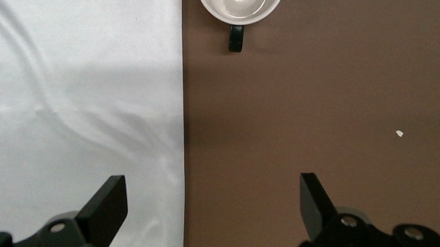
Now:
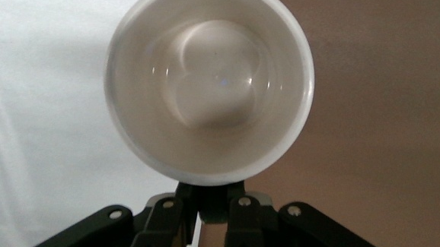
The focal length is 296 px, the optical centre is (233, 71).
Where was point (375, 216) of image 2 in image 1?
[313, 57]
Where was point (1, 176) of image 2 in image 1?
[44, 68]
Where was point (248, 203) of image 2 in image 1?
on the gripper
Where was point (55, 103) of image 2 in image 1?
[73, 9]
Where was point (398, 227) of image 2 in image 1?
[331, 63]
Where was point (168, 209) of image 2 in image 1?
on the gripper
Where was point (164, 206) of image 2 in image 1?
on the gripper
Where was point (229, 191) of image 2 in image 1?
on the gripper
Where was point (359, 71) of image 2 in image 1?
out of view
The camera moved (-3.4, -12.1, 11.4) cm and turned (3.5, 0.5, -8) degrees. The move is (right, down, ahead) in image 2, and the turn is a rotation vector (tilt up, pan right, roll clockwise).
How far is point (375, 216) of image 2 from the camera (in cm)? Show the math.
Same point in image 1: (313, 57)
Lens distortion: small
Without the rotation = (313, 57) rotated by (-3.5, -0.5, 8) degrees = (310, 86)
Shift in y = 86 − 216 = -130 px
Pixels from centre = 86 − 71 = 15 px
Depth = (focal length × move down − pixels from centre × move ahead) / shift = (296 × (-12.1) − 15 × 11.4) / (-130) = (-3581.6 − 171) / (-130) = -3752.6 / (-130) = 28.9 cm
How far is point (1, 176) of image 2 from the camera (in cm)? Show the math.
Same point in image 1: (44, 68)
Lens distortion: small
Without the rotation = (44, 68) rotated by (-3.5, -0.5, 8) degrees = (42, 59)
Shift in y = 59 − 176 = -117 px
Pixels from centre = 59 − 71 = -12 px
Depth = (focal length × move down − pixels from centre × move ahead) / shift = (296 × (-12.1) − (-12) × 11.4) / (-117) = (-3581.6 − (-136.8)) / (-117) = -3444.8 / (-117) = 29.4 cm
